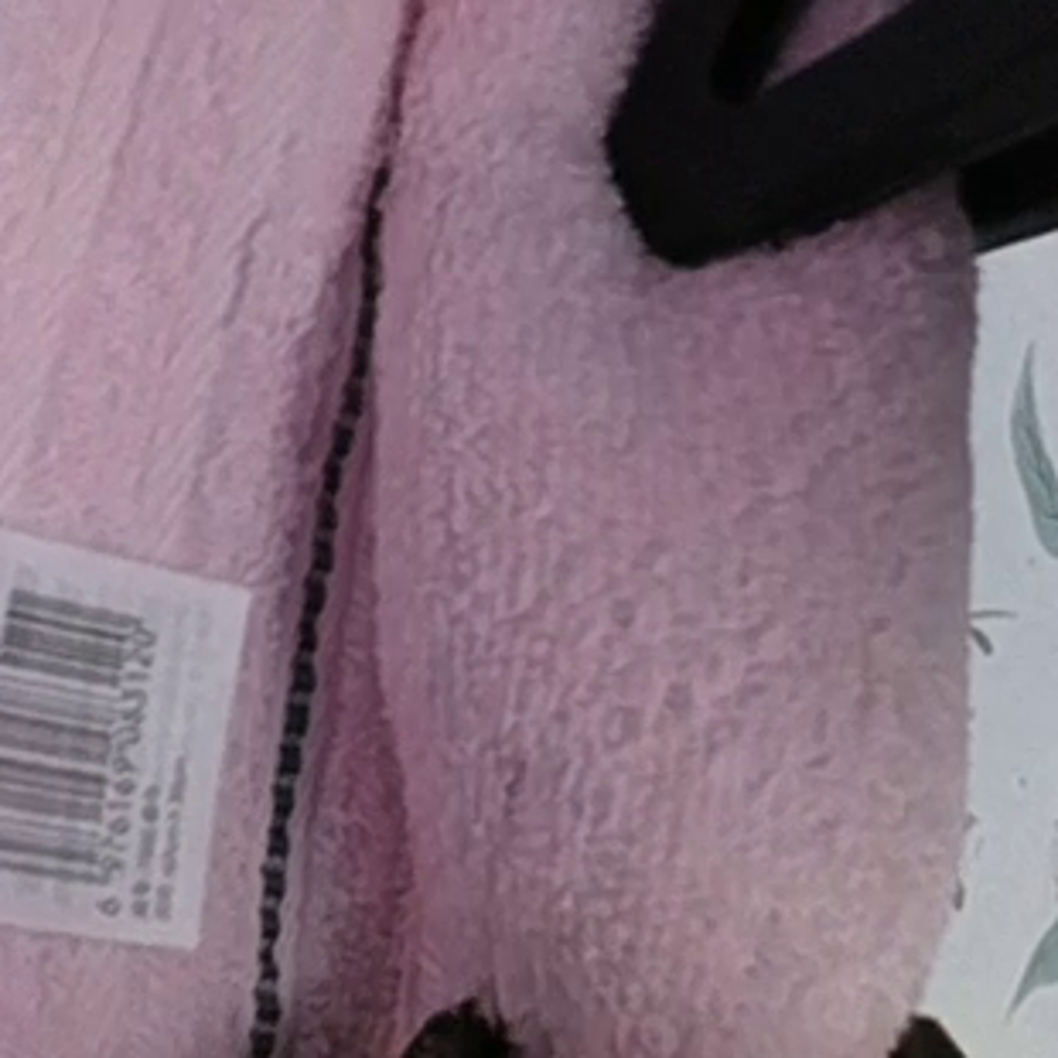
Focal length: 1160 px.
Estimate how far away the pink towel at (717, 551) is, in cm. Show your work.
Physical span ≈ 4.8 cm
Opposite edges: (379, 546), (966, 555)
Apparent span = √((966 - 379)² + (555 - 546)²) = 587 px
Distance = focal length × physical span / apparent span = 1160 × 4.8 / 587 = 9.5 cm
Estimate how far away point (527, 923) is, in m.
0.083
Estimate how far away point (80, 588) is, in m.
0.089
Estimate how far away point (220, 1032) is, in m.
0.089
